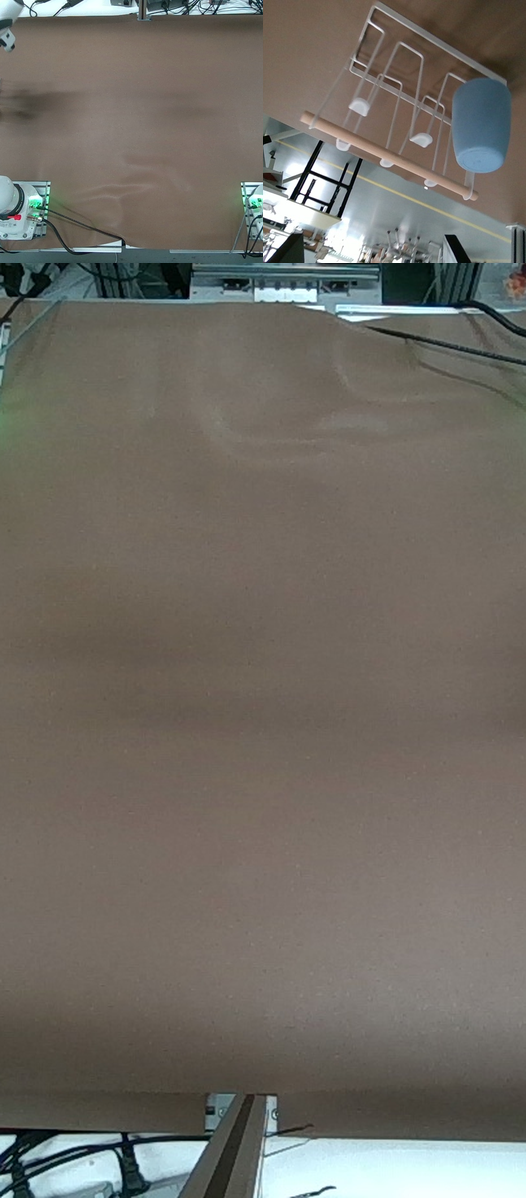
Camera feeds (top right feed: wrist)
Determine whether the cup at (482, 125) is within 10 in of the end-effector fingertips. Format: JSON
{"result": true}
